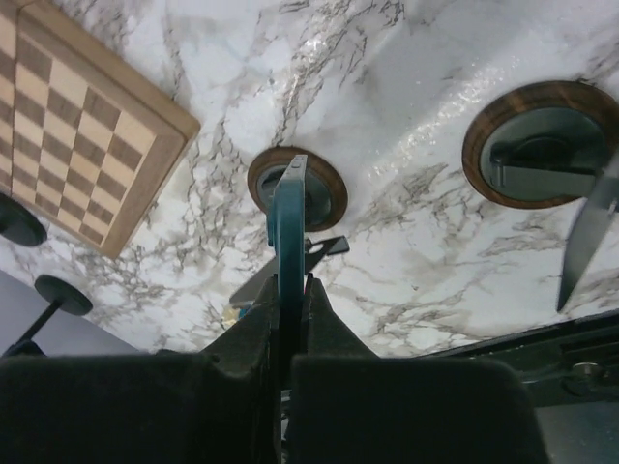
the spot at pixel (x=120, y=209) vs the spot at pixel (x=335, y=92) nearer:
The spot at pixel (x=335, y=92)
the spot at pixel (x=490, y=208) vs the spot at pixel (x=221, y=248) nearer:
The spot at pixel (x=490, y=208)
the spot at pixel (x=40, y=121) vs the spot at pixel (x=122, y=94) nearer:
The spot at pixel (x=122, y=94)
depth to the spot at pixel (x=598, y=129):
0.219 metres
